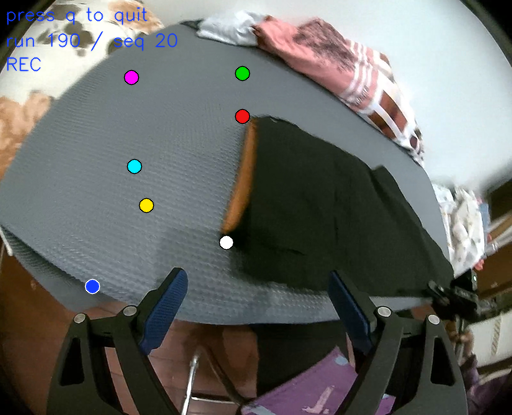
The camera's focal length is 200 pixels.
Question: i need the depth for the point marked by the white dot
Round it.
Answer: Depth: 0.17 m.

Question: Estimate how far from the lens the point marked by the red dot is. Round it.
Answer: About 0.24 m from the camera.

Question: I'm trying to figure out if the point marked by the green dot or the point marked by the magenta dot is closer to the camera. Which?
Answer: The point marked by the magenta dot is closer to the camera.

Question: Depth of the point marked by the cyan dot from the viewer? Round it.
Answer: 0.16 m or so.

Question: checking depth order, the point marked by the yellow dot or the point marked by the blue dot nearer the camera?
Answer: Should be the point marked by the blue dot.

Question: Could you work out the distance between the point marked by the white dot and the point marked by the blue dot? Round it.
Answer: They're about 0.12 m apart.

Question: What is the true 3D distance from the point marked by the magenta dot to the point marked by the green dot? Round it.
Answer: 0.19 m

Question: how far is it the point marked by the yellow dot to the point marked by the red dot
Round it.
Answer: About 0.17 m.

